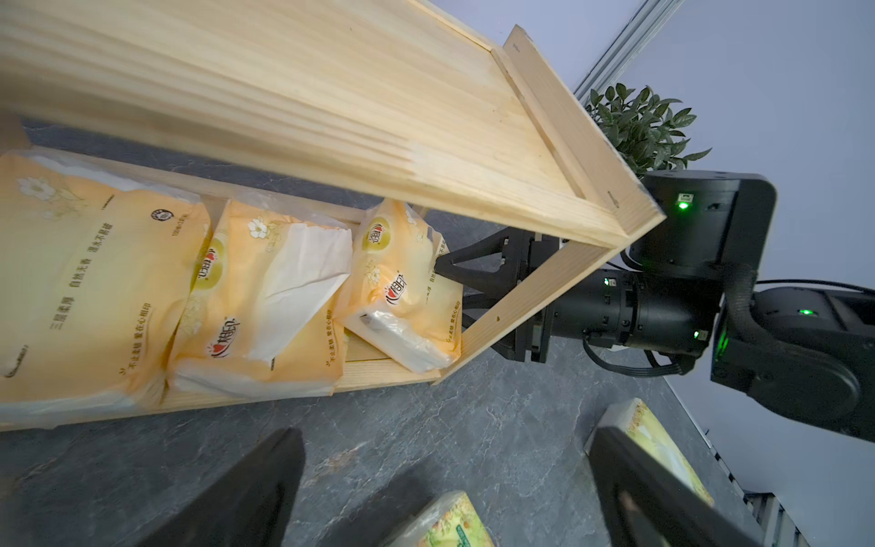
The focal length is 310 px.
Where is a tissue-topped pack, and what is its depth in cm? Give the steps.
Location: (105, 236)
Endpoints: (105, 170), (105, 415)
Span in the image = 415 - 170 = 245 px
True span ≈ 14.0 cm
Depth = focal length * true span / span in the image = 310 * 14.0 / 245 = 17.7 cm
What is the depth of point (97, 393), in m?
0.15
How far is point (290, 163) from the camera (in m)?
0.08
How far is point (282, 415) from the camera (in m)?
0.22
